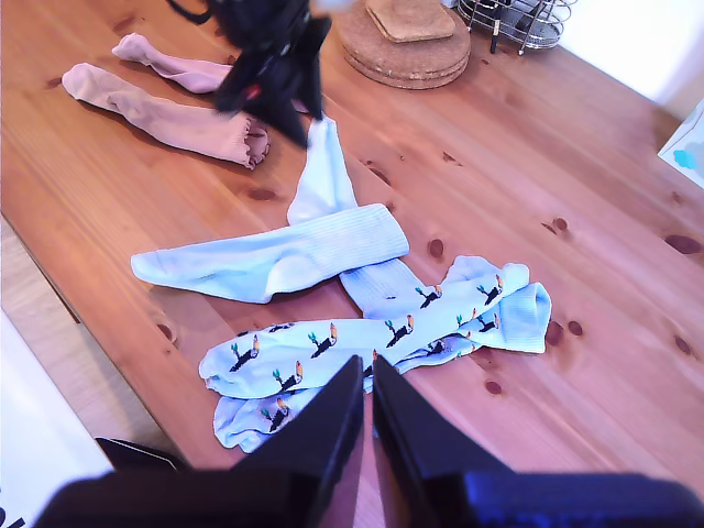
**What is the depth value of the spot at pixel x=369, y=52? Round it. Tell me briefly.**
25 inches.

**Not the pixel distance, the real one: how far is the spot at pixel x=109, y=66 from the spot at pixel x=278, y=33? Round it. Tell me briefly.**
About 14 inches, straight-line.

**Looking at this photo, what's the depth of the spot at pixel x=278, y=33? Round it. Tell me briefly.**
Depth: 13 inches.

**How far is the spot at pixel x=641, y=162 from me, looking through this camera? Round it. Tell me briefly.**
Its depth is about 24 inches.

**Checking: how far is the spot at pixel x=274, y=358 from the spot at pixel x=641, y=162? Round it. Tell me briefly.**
20 inches or so.

